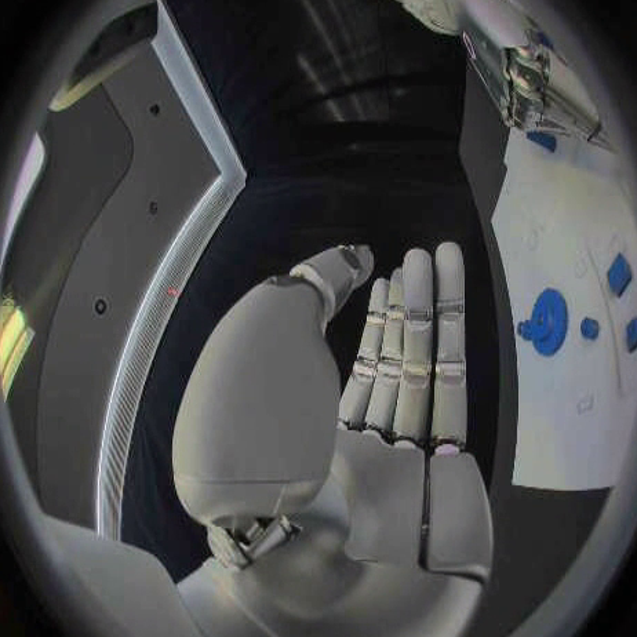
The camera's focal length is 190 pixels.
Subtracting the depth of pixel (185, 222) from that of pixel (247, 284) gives -0.278 m.
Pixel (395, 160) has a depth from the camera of 0.960 m.
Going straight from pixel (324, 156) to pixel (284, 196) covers 0.426 m.
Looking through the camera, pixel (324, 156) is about 1.237 m away.
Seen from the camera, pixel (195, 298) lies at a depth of 1.110 m.
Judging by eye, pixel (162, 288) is 1.084 m from the camera.
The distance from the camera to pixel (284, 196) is 1.198 m.
